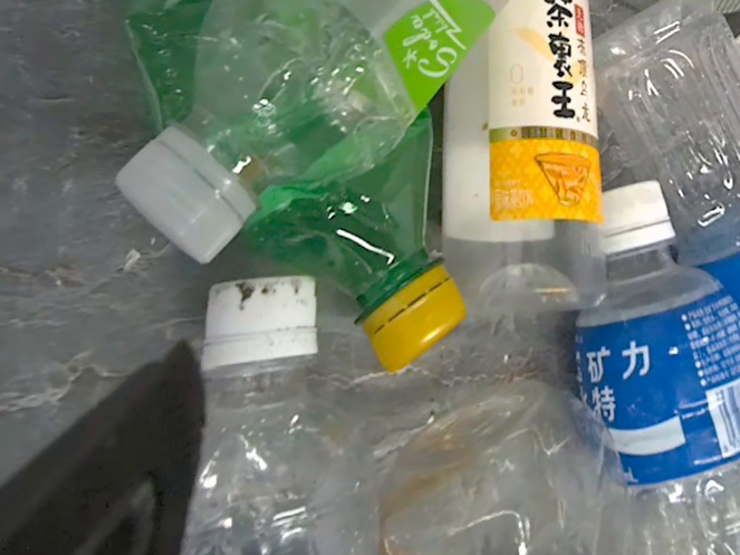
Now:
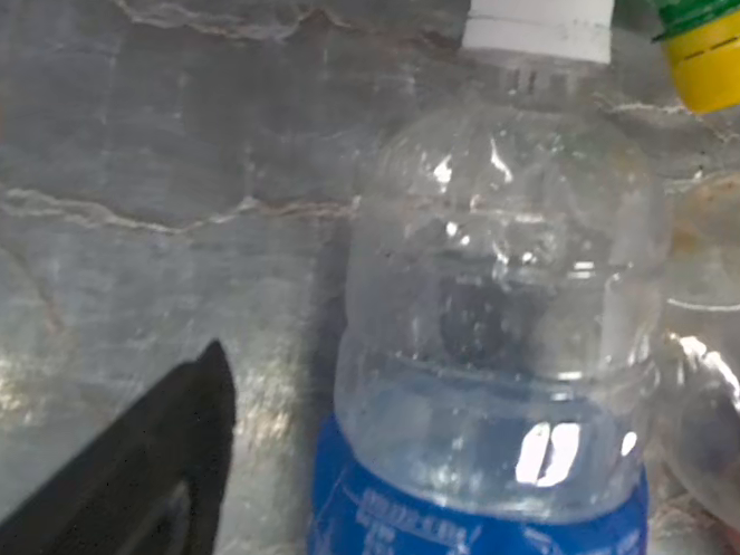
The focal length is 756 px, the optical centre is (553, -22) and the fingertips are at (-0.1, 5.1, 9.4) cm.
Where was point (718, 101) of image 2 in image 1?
[402, 357]
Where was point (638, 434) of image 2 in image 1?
out of view
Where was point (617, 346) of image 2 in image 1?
out of view
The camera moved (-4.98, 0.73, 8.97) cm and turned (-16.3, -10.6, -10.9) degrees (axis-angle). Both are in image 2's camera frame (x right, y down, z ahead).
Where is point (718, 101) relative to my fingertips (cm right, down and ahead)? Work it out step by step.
In image 1: (402, 357)
Lens distortion: small
With the camera's turn undone = (402, 357) rotated by (16.3, 10.6, 10.9) degrees = (509, 93)
Shift in x = 509 - 718 = -209 px
Pixels from centre = 509 - 553 = -44 px
Depth = (focal length * move right - pixels from centre * move ahead) / shift = (756 * (-4.98) - (-44) * 8.97) / (-209) = (-3764.88 - (-394.68)) / (-209) = -3370.2 / (-209) = 16.1 cm
Right of the camera = (x - centre x) * depth / focal length = (718 - 553) * 16.1 / 756 = 3.5 cm
Down from the camera = (y - centre y) * depth / focal length = (101 - (-22)) * 16.1 / 756 = 2.6 cm
Offset = (right, down, depth) - fingertips = (3.5, 2.6, 16.1) - (-0.1, 5.1, 9.4) = (3.6, -2.5, 6.7) cm
Between the fingers? no
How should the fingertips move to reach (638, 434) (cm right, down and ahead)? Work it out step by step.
In image 1: out of view, so can't triangulate
Depth by eye ≈ 14.7 cm
Right of the camera ≈ 1.7 cm
Down from the camera ≈ 8.3 cm
Offset = (right, down, depth) - fingertips = (1.7, 8.3, 14.7) - (-0.1, 5.1, 9.4) = (1.8, 3.2, 5.3) cm
Between the fingers? no
